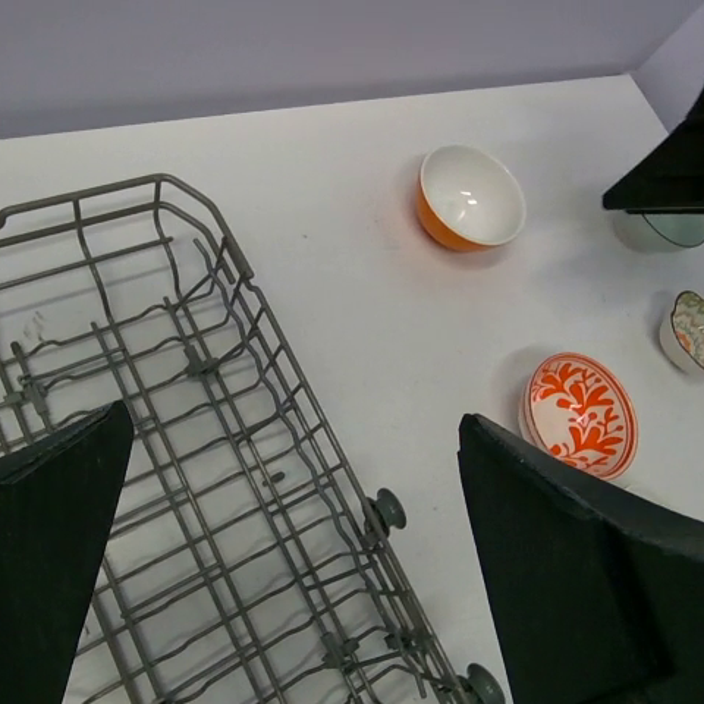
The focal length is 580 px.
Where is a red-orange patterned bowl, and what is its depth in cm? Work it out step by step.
Pixel: (580, 418)
Opposite edges: (528, 385), (637, 440)
Size in pixels = √((637 - 528)² + (440 - 385)²) = 122 px
Physical size ≈ 10.6 cm
Distance from the camera = focal length × physical size / size in pixels = 580 × 10.6 / 122 = 50.4 cm
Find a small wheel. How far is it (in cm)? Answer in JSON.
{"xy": [480, 681], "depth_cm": 34.8}
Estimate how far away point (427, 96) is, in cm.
66.1
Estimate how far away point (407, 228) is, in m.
0.581
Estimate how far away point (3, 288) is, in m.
0.407
